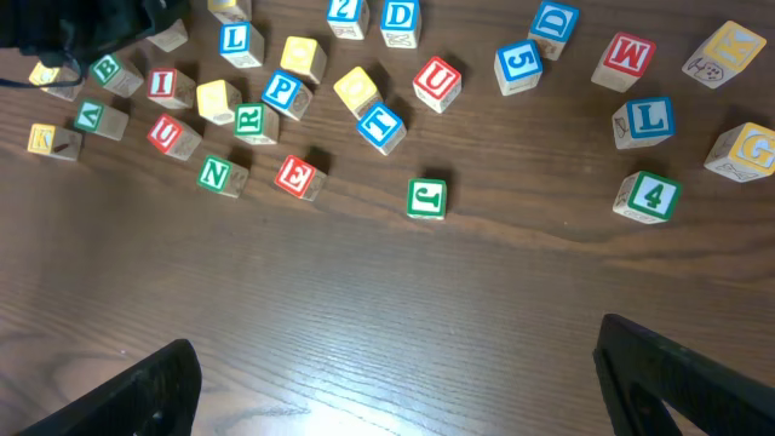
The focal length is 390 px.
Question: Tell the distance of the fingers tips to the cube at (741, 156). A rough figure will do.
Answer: ~33 centimeters

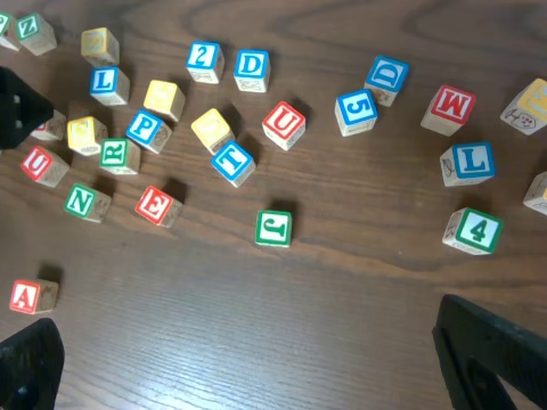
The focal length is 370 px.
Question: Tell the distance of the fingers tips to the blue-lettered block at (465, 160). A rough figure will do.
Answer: ~30 centimeters

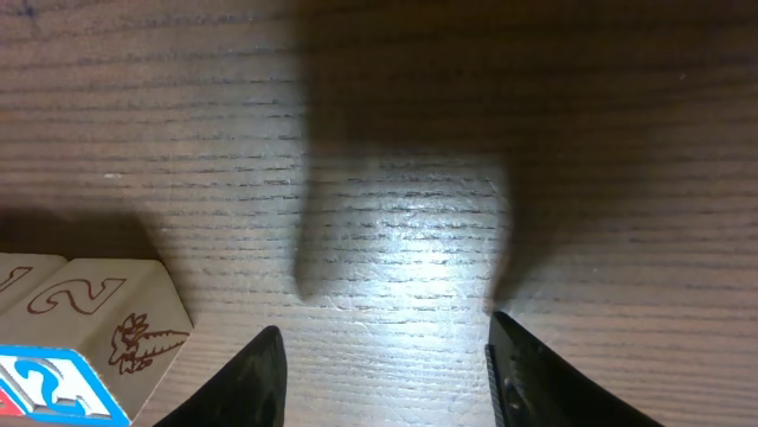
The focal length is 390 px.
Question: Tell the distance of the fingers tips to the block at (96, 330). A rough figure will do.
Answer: ~6 centimeters

